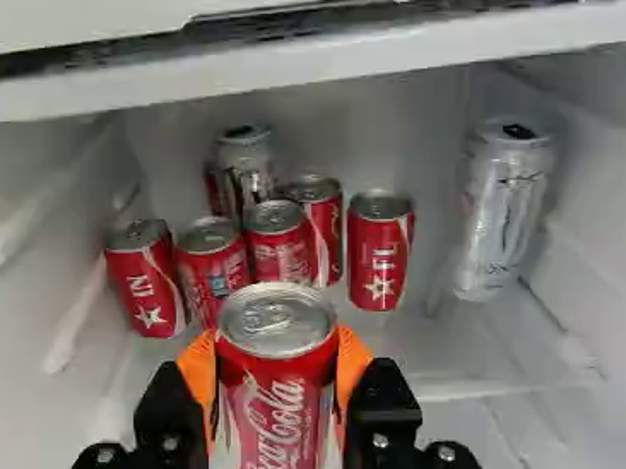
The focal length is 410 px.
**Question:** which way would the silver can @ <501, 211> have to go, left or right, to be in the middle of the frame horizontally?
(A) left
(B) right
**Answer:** A

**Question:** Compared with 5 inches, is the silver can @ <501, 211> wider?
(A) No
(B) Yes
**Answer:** A

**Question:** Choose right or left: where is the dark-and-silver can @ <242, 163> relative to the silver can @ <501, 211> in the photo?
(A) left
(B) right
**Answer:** A

